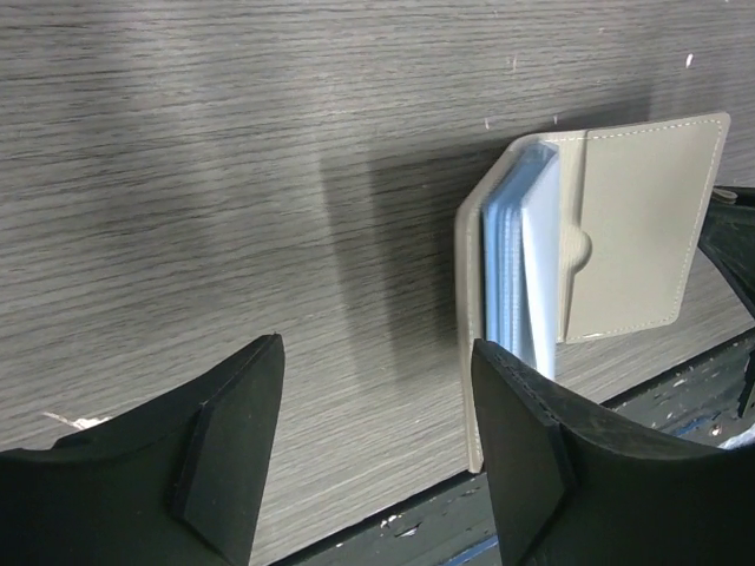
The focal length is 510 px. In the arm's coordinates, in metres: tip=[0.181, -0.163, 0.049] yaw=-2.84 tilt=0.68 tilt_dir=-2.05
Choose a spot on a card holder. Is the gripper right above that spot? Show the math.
Card holder: at (636, 170)
Spot straight below the gripper: (321, 298)
Gap right in the picture ~ 0.121 m
Gap up in the picture ~ 0.040 m
Picture right, in the arm's axes = (cos(yaw), sin(yaw)) = (cos(-2.84), sin(-2.84)) = (-0.955, -0.297)
Picture up, in the arm's axes = (-sin(yaw), cos(yaw)) = (0.297, -0.955)
Move = gap right * picture right + gap up * picture up = 0.121 * (-0.955, -0.297) + 0.040 * (0.297, -0.955) = (-0.104, -0.074) m
Target = tip + move = (0.181, -0.163) + (-0.104, -0.074) = (0.077, -0.237) m
Distance to move = sqrt((-0.104)**2 + (-0.074)**2) = 0.128 m
Lined up (within 0.02 m)? 0.128 >= 0.02, so no
